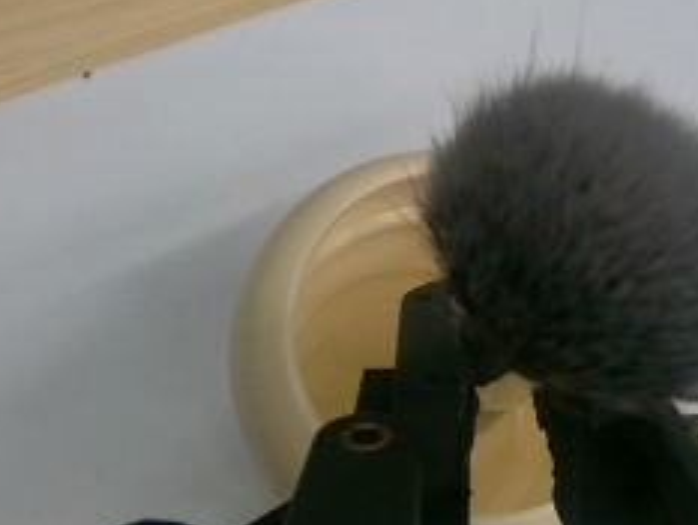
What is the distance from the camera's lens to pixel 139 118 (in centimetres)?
27.2

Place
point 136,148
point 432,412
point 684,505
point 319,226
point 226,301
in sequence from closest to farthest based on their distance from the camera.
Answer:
point 684,505
point 432,412
point 319,226
point 226,301
point 136,148

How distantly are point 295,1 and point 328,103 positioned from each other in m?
0.057

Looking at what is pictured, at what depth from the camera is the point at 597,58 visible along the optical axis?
1.010 feet

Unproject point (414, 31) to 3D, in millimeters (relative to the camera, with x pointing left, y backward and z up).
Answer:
(-31, -304, 106)

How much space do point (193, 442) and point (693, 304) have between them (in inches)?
7.47

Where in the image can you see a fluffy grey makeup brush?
(603, 235)

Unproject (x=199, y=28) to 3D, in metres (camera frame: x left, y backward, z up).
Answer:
(0.069, -0.324, 0.109)

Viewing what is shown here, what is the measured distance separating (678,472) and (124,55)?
0.306 m

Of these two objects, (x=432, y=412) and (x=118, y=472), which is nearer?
(x=432, y=412)

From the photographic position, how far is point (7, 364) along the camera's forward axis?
0.230 m

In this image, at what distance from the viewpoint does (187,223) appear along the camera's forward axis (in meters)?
0.256

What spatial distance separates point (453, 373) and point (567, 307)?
0.078 feet

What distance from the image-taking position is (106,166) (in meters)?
0.263

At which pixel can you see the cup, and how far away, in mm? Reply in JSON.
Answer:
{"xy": [286, 307], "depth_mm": 140}

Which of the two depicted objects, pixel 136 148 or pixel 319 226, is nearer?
pixel 319 226

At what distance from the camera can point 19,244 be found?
24.7cm

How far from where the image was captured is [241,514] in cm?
21.4

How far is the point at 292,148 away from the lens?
27.3 cm
